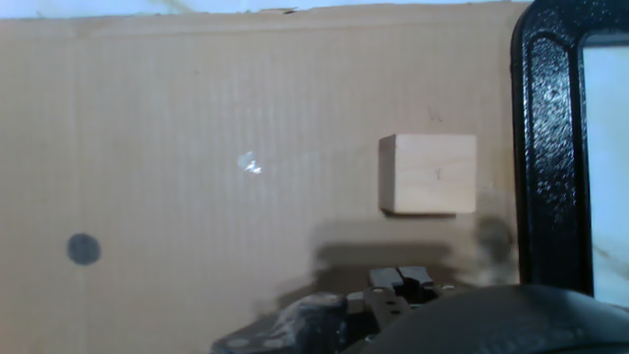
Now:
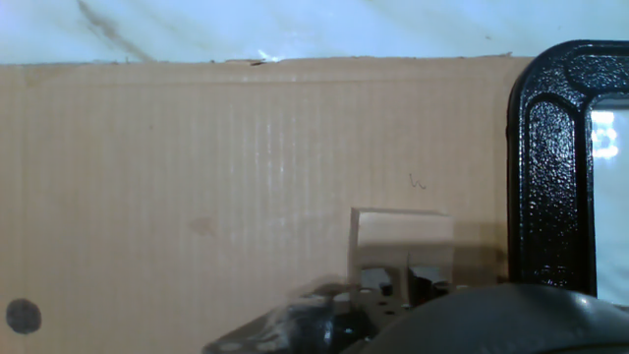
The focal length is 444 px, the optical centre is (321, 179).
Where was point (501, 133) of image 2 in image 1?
[506, 70]
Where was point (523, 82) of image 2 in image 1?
[524, 22]
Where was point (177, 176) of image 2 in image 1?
[221, 116]
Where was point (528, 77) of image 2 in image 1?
[528, 17]
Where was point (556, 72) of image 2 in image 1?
[553, 12]
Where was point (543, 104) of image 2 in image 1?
[542, 41]
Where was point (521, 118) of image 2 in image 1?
[524, 54]
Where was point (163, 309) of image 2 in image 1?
[214, 236]
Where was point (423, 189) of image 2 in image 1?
[440, 121]
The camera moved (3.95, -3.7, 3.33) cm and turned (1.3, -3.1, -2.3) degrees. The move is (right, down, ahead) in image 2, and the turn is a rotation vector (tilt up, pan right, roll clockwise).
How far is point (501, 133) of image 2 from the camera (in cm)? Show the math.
Match in image 1: (506, 70)
Lens distortion: small
With the camera's turn undone = (506, 70) rotated by (-1.3, 3.1, 2.3) degrees = (538, 86)
Parallax in y = 86 - 133 = -47 px
Pixels from centre = 86 - 179 = -93 px
Depth = (focal length × move down - pixels from centre × move ahead) / parallax = (444 × (-3.7) - (-93) × 3.33) / (-47) = (-1642.8 - (-309.69)) / (-47) = -1333.11 / (-47) = 28.4 cm
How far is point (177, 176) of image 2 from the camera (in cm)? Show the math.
Match in image 1: (221, 116)
Lens distortion: small
With the camera's turn undone = (221, 116) rotated by (-1.3, 3.1, 2.3) degrees = (249, 123)
Parallax in x = 249 - 177 = 72 px
Pixels from centre = 249 - 321 = -72 px
Depth = (focal length × move right - pixels from centre × move ahead) / parallax = (444 × 3.95 - (-72) × 3.33) / 72 = (1753.8 - (-239.76)) / 72 = 1993.56 / 72 = 27.7 cm
